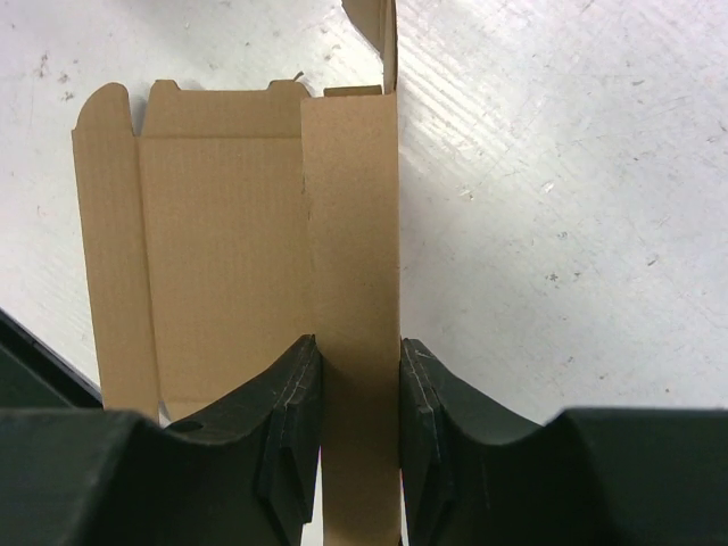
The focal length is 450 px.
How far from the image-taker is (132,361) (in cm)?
20.9

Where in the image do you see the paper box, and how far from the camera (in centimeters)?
(350, 228), 11.4 centimeters

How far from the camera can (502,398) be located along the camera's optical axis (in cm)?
20.4

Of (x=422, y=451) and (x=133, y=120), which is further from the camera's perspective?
(x=133, y=120)

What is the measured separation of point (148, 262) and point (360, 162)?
0.439 feet

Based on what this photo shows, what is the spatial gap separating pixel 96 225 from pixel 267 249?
0.079 m

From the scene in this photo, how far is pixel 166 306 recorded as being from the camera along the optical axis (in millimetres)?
204

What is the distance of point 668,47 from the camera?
0.168 m

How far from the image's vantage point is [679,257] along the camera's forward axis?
0.182 m

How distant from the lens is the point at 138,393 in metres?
0.212

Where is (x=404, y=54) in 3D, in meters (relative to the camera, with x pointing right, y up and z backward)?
(0.017, 0.088, -0.181)

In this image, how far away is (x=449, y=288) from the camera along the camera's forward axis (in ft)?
0.646

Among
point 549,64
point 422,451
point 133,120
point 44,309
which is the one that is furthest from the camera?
point 44,309

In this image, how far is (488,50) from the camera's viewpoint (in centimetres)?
17.6

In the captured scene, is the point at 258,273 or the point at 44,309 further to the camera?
the point at 44,309

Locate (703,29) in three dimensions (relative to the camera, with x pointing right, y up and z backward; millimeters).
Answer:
(128, 91, -166)

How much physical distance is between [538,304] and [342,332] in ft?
0.361

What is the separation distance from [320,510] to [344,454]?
124 mm
